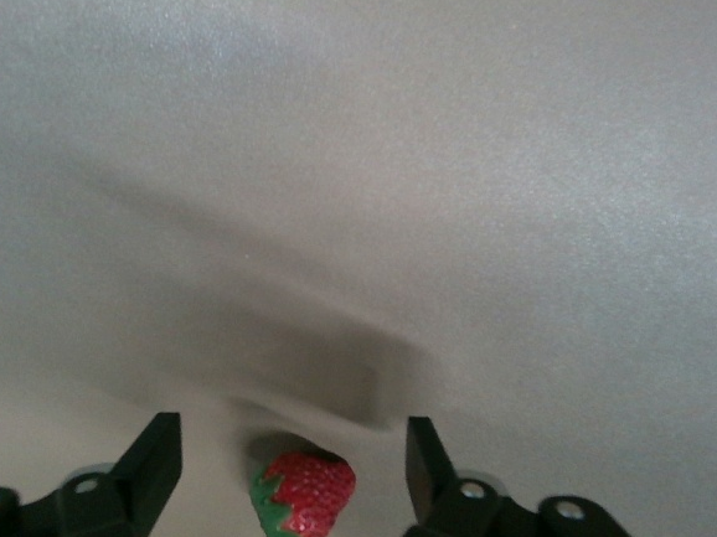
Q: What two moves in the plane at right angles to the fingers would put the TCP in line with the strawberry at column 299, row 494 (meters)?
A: right 0.002 and down 0.013
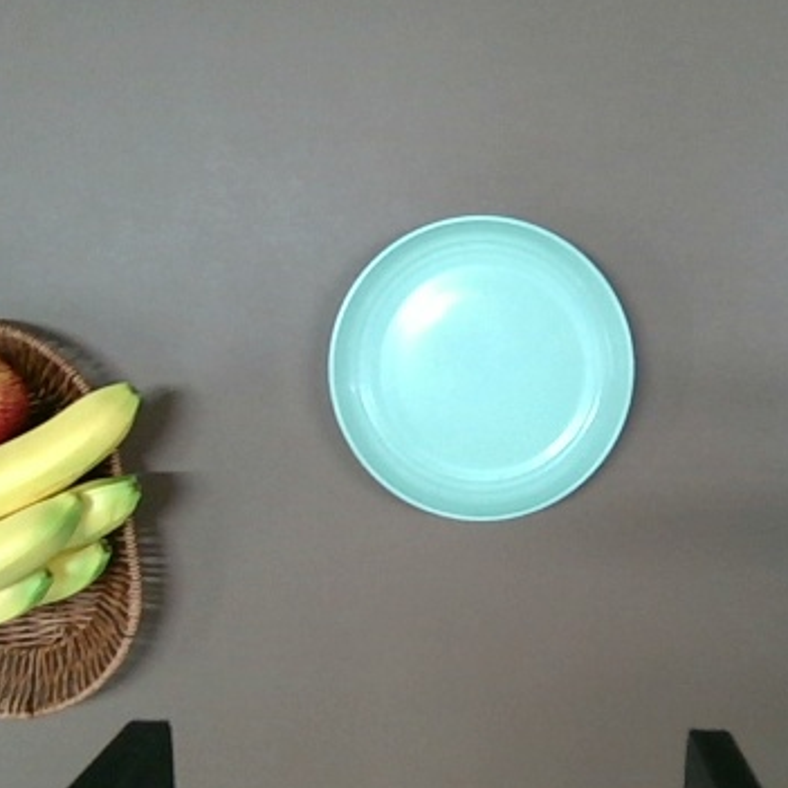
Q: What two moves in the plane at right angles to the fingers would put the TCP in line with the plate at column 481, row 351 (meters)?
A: right 0.007 and up 0.091
